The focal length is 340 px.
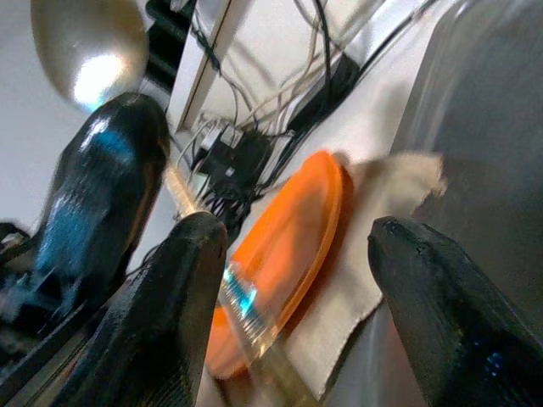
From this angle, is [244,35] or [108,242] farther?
[244,35]

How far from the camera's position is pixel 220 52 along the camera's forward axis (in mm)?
591

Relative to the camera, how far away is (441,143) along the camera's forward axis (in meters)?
0.24

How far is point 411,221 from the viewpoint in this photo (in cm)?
9.0

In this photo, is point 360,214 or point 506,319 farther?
point 360,214

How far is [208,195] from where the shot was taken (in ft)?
2.44

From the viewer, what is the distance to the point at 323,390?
6.35 inches

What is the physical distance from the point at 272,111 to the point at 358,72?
0.772 feet

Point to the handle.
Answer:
(241, 310)

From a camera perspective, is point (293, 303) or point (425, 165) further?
point (293, 303)

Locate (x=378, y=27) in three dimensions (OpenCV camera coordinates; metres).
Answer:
(0.138, -0.217, 0.431)

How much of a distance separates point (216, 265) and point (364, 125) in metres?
0.31

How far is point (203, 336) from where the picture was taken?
76 millimetres

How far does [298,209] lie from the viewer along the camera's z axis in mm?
325

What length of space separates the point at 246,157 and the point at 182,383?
0.65 metres

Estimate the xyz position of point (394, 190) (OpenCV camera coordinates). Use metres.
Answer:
(0.071, -0.005, 0.196)

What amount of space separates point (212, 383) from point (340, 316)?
0.568ft

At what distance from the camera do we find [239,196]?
0.67m
